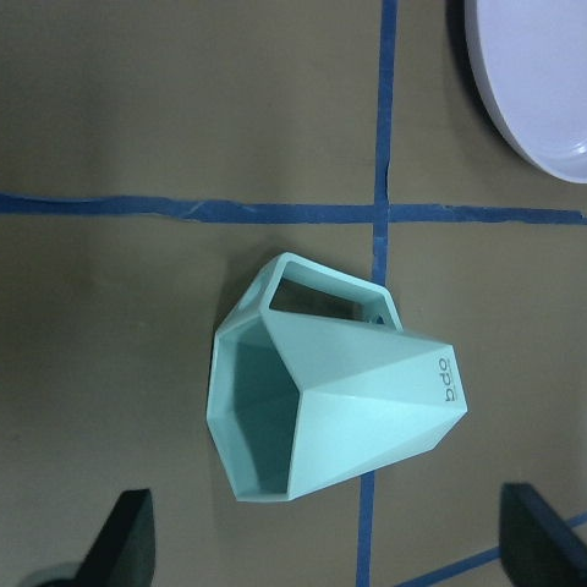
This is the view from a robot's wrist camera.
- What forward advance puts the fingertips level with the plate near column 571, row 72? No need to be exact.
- ~9 inches
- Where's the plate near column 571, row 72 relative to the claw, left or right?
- Right
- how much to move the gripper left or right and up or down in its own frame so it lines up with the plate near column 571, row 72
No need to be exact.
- Right 7 inches / up 7 inches
